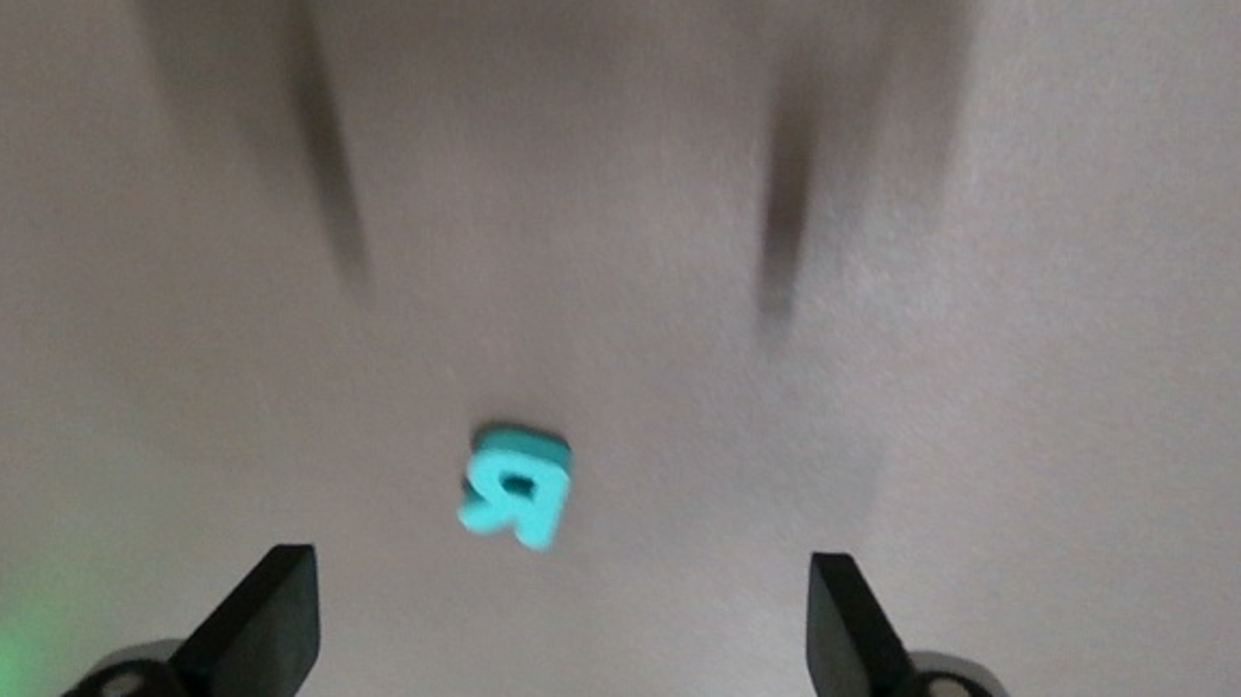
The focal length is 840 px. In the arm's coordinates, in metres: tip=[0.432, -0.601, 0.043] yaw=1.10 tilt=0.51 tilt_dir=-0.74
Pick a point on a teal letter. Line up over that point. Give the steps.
Teal letter: at (517, 467)
Going straight down, the gripper lands at: (605, 414)
Error right in the image ≈ -0.023 m
Error up in the image ≈ -0.015 m
Image right, in the arm's axes = (cos(yaw), sin(yaw)) = (cos(1.10), sin(1.10)) = (0.454, 0.891)
Image up, in the arm's axes = (-sin(yaw), cos(yaw)) = (-0.891, 0.454)
Move = error right × image right + error up × image up = -0.023 × (0.454, 0.891) + (-0.015) × (-0.891, 0.454) = (0.003, -0.027) m
Goal = tip + move = (0.432, -0.601) + (0.003, -0.027) = (0.435, -0.628) m
Distance to move = √(0.003² + (-0.027)²) = 0.027 m
Lined up already (within 0.02 m)? 0.027 ≥ 0.02, so no
